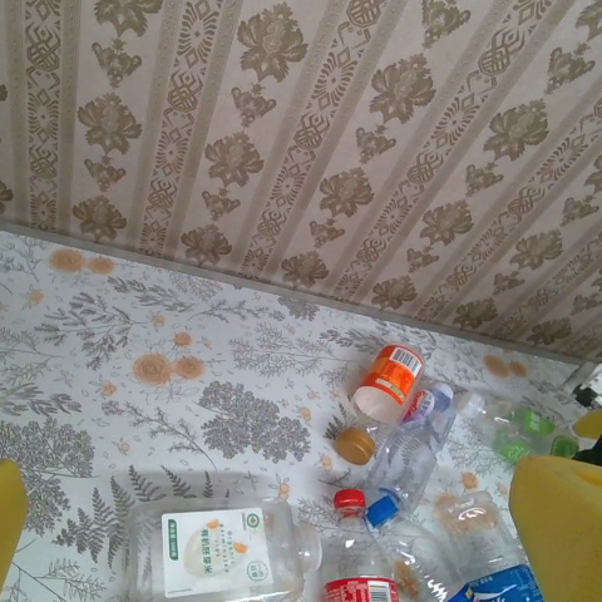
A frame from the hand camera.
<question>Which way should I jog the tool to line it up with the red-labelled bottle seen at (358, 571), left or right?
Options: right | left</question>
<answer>right</answer>
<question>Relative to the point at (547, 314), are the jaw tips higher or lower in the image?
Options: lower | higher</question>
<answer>lower</answer>
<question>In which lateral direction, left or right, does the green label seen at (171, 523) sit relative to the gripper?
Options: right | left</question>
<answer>left</answer>
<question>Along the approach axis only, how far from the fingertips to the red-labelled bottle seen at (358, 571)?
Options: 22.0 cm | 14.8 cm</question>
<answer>22.0 cm</answer>
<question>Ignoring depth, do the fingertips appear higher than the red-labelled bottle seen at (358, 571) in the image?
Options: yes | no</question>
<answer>yes</answer>
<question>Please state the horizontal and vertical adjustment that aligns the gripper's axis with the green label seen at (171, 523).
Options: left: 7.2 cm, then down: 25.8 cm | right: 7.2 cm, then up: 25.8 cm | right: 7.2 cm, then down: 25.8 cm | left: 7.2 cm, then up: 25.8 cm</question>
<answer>left: 7.2 cm, then down: 25.8 cm</answer>
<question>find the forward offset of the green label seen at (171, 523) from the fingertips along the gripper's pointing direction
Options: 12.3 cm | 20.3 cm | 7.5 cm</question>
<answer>20.3 cm</answer>
